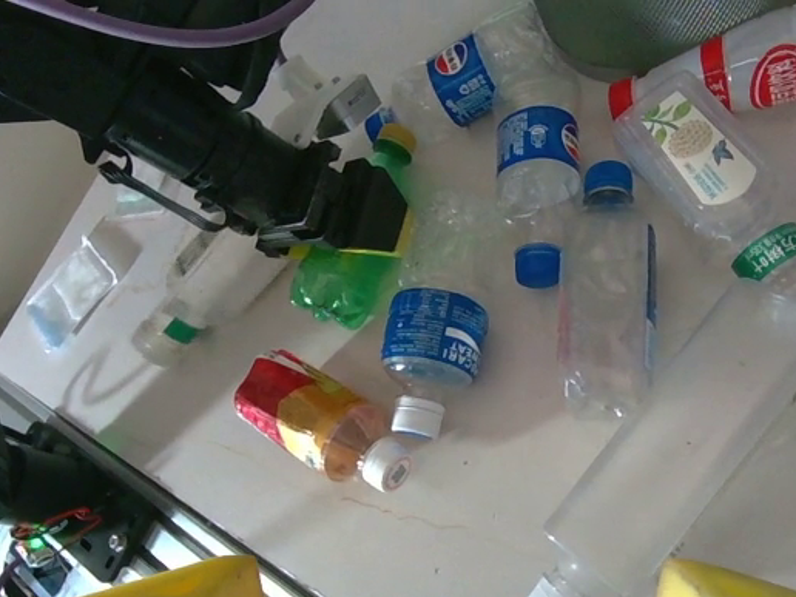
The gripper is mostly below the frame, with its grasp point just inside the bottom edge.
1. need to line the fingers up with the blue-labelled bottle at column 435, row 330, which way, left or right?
The answer is left.
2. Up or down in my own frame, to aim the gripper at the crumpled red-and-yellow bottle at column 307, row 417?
The gripper should go down.
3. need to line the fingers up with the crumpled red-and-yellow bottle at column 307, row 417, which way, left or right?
The answer is left.
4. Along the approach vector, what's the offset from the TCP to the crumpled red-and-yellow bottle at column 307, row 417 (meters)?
That'd be 0.263 m.
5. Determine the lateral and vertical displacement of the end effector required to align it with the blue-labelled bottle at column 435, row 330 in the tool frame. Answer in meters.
It's 0.013 m to the left and 0.073 m down.
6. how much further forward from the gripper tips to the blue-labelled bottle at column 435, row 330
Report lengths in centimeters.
Roughly 27.4 cm.
